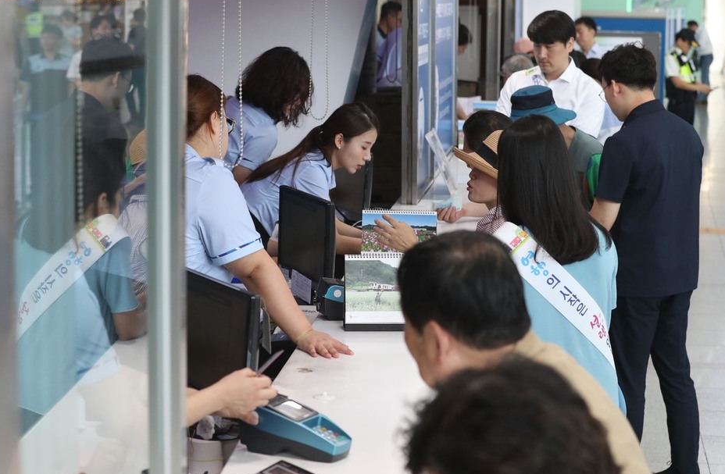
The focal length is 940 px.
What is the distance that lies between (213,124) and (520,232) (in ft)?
3.01

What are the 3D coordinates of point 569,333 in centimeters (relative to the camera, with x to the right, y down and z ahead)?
(53, 25, 240)

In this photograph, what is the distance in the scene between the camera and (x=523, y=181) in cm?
238

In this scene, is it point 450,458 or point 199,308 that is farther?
point 199,308

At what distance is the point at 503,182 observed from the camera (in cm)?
241

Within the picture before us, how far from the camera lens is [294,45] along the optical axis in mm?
5685

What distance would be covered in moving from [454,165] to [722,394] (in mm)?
2688

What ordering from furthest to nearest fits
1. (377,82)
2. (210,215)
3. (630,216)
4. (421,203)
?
(377,82)
(421,203)
(630,216)
(210,215)

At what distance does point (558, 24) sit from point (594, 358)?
300cm

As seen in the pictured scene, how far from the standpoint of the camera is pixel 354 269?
2916 millimetres

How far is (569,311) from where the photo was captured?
237 cm

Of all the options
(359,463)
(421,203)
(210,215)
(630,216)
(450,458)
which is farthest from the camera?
(421,203)

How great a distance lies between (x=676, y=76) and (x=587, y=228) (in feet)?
39.6

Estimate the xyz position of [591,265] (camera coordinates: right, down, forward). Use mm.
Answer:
(588, 74, 2426)

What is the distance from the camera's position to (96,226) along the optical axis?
50.8 inches

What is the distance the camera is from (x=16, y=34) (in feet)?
3.36

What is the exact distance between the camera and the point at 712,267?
687 cm

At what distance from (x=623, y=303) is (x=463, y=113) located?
466cm

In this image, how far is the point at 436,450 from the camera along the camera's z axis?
2.76 ft

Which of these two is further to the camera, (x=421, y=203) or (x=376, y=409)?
(x=421, y=203)

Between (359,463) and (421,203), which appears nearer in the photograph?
(359,463)

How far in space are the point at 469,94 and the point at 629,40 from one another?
4.63 metres

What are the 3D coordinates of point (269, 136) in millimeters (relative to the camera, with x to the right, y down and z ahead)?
(-423, -460, 4312)
